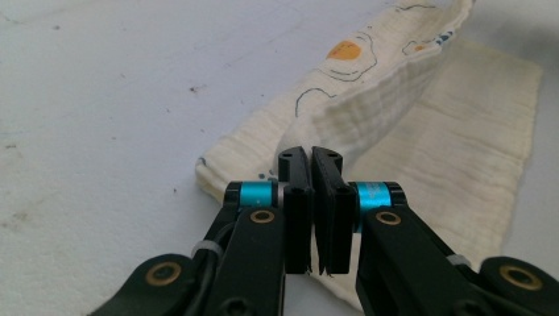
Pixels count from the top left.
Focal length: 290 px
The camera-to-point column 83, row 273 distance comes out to 13.0 cm.
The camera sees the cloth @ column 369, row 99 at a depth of 17.6 cm.
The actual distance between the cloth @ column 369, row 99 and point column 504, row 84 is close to 16.4 cm.
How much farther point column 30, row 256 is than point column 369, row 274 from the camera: 6.2 cm.
